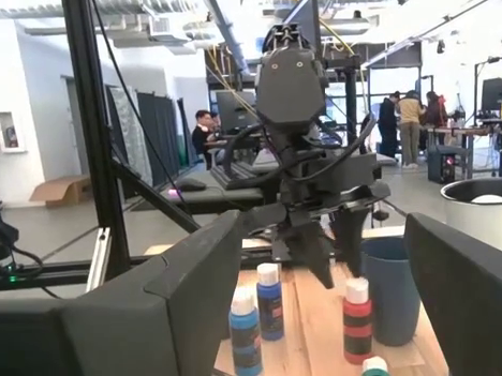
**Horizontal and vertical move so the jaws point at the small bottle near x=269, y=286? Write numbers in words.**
five centimetres to the left / twenty-two centimetres down

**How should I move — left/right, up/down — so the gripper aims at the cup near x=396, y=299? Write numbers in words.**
eleven centimetres to the right / twenty-one centimetres down

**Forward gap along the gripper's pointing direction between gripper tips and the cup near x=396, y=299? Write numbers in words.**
twenty-four centimetres

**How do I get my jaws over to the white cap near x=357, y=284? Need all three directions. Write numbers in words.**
six centimetres to the right / nineteen centimetres down / twenty-four centimetres forward

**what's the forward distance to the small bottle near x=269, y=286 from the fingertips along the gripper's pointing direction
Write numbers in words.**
twenty-eight centimetres

